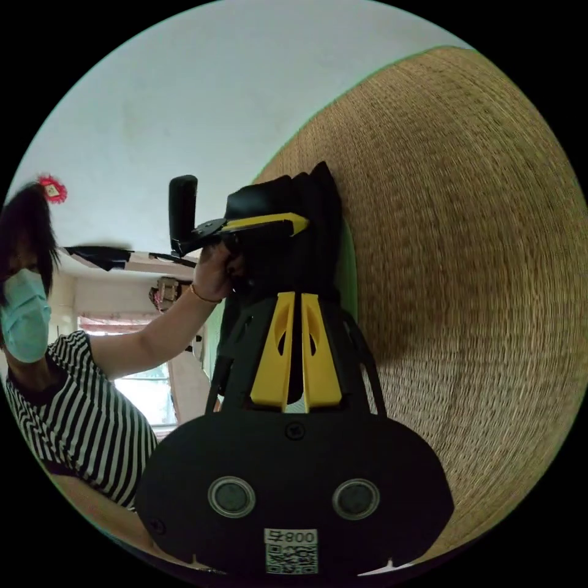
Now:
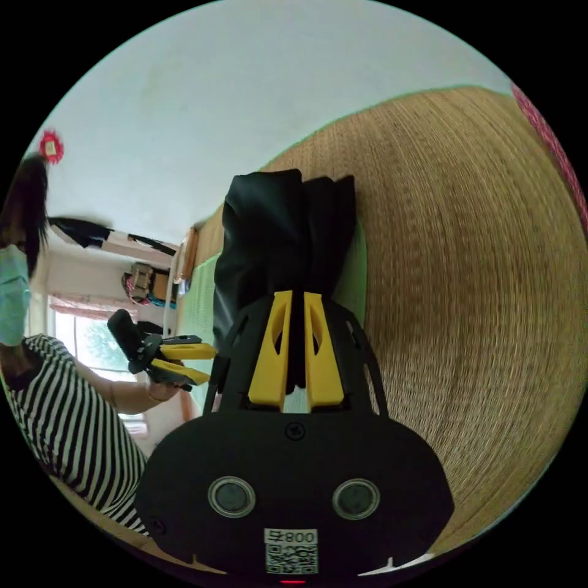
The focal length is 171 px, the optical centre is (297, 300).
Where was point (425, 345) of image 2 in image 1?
[420, 358]
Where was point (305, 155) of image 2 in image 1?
[292, 156]
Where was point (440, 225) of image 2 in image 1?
[432, 213]
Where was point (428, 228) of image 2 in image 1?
[418, 218]
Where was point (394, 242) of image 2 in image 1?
[382, 240]
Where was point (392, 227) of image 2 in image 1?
[379, 223]
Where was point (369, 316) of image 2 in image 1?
[361, 326]
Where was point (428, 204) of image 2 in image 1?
[417, 189]
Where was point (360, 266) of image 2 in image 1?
[349, 271]
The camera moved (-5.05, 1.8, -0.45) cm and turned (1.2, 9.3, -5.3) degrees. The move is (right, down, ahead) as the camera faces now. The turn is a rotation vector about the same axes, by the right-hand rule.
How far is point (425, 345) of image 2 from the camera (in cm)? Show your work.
In image 1: (420, 358)
Lens distortion: too large to triangulate
Depth by eye: about 14.8 cm
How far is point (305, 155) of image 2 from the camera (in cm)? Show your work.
In image 1: (292, 156)
Lens distortion: too large to triangulate
Depth by eye: about 31.8 cm
